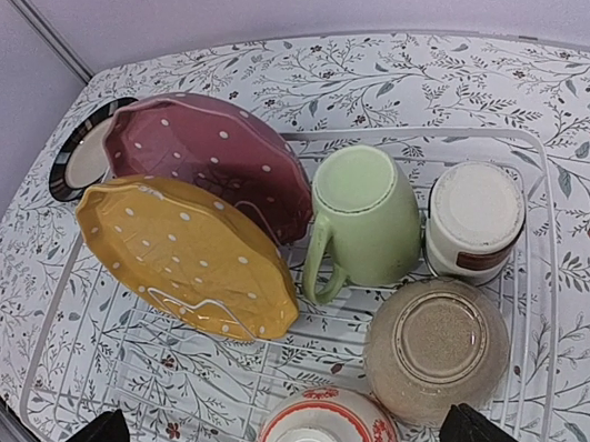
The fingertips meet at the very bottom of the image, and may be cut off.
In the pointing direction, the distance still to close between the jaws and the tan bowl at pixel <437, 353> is 9.9 centimetres.
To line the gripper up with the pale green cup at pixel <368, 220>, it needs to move 5.4 centimetres right.
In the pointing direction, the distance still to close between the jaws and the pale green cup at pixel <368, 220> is 15.2 centimetres.
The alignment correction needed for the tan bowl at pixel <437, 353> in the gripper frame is 9.5 centimetres right and 6.5 centimetres down.
